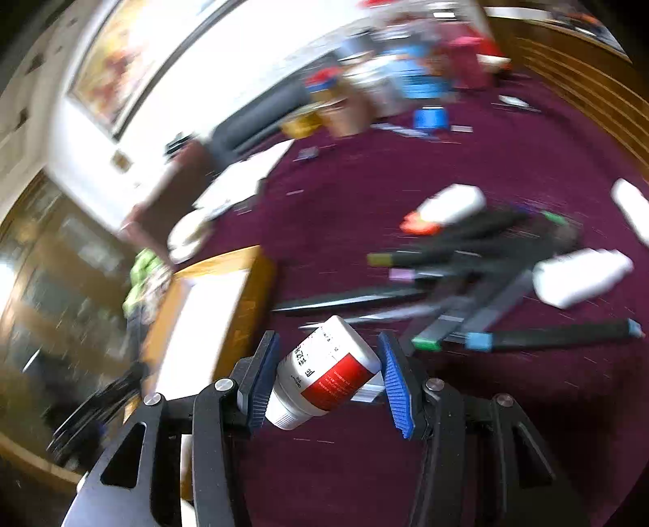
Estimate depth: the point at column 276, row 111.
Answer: 127.7 cm
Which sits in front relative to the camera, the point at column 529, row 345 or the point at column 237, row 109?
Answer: the point at column 529, row 345
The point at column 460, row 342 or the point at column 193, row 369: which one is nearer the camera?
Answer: the point at column 460, row 342
